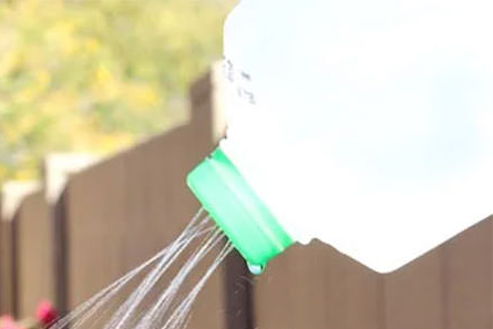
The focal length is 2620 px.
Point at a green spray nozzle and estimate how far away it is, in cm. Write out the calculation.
Location: (237, 209)
Edges: (202, 162), (273, 256)
Size in the image = √((273 - 202)² + (256 - 162)²) = 118 px
Physical size ≈ 4.4 cm
Depth = focal length · physical size / size in the image = 2620 · 4.4 / 118 = 97.7 cm
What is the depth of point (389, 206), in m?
1.041
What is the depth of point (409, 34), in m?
1.026
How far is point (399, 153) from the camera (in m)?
1.052
